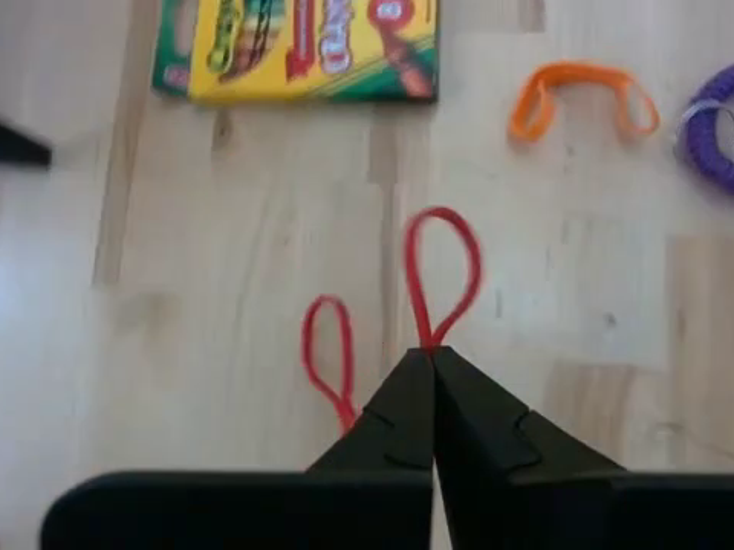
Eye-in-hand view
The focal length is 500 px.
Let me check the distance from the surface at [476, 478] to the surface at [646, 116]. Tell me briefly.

Roughly 170 mm.

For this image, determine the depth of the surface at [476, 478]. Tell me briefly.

Depth: 70 mm.

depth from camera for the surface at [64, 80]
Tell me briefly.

About 218 mm from the camera.

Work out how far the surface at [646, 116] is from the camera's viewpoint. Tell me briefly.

Roughly 183 mm from the viewpoint.

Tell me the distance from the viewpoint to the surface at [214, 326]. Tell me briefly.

That's 193 mm.

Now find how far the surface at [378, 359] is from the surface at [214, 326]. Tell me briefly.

roughly 65 mm

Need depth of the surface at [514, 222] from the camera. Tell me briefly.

Around 184 mm.

